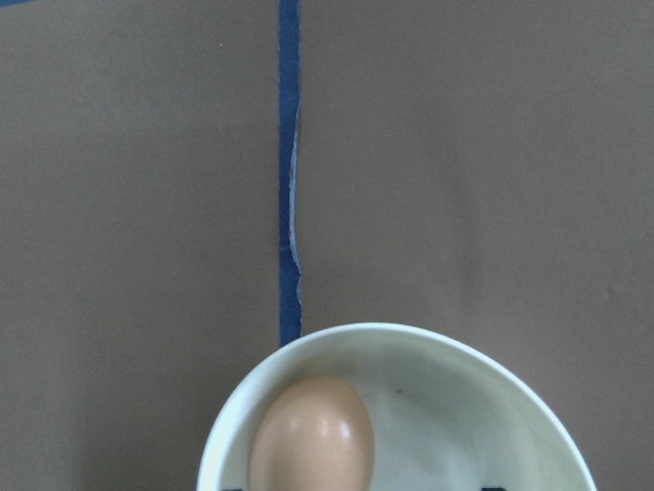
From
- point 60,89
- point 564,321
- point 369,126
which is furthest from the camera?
point 60,89

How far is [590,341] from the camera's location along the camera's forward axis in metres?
0.173

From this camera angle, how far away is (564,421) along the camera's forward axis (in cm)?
17.4

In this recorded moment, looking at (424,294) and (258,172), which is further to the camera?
(258,172)

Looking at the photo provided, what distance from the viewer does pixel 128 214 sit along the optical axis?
0.226 m

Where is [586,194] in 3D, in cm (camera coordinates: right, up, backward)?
(9.6, 2.0, -17.6)

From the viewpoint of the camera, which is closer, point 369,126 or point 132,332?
point 369,126

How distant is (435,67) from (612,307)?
0.372 ft

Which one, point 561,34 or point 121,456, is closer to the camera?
point 561,34

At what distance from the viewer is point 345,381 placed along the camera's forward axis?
17.5 centimetres

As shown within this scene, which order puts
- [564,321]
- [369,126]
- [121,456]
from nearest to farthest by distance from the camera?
[564,321] < [369,126] < [121,456]

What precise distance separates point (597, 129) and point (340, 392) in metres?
0.134

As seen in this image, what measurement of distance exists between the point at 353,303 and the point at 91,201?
0.138m

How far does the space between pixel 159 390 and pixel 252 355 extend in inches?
1.92

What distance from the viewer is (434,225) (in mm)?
189

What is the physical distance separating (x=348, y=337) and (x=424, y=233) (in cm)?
6.0

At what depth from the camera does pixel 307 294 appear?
0.201m

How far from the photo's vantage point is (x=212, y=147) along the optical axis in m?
0.216

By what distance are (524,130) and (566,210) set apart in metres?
0.034

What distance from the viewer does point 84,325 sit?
22.9 cm

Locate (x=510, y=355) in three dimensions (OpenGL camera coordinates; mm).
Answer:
(69, -40, -179)

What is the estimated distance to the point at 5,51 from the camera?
250 mm

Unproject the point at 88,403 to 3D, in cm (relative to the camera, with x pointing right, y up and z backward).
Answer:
(-11.4, -7.4, -22.6)
